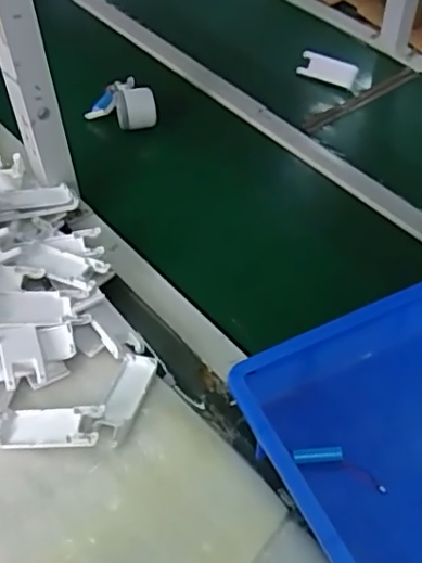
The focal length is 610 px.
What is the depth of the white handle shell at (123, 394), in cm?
62.7
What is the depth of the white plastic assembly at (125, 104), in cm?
95.3
